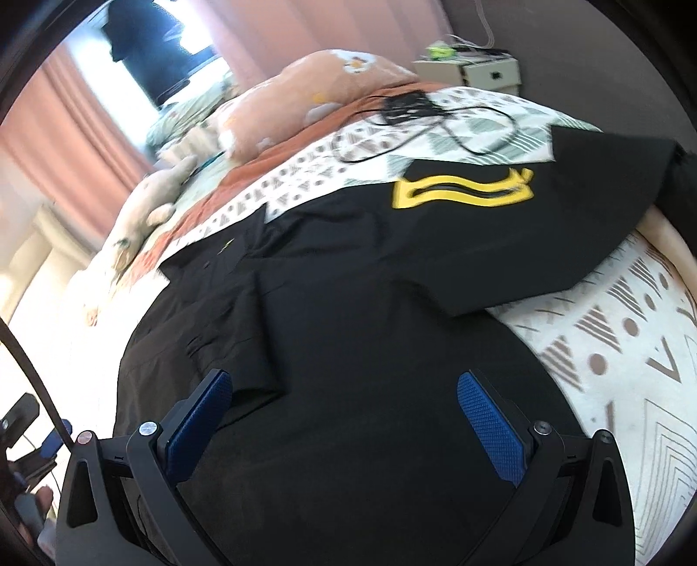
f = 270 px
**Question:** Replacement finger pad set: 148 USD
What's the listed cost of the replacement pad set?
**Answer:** 148 USD

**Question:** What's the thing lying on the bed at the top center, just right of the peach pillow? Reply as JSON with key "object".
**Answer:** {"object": "black cable"}

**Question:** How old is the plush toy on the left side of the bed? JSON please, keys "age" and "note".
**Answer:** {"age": null, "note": "can't tell its age from a photo"}

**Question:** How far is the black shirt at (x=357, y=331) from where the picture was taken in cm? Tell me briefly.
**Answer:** Depth: 22.8 cm.

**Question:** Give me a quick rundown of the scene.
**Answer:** A black garment with yellow stripes on one sleeve is spread out on a bed with a patterned sheet, with gripper fingers with blue pads in front of it. Behind it are a peach pillow, a plush toy and a coiled cable. Pink curtains hang at the back by a bright window.

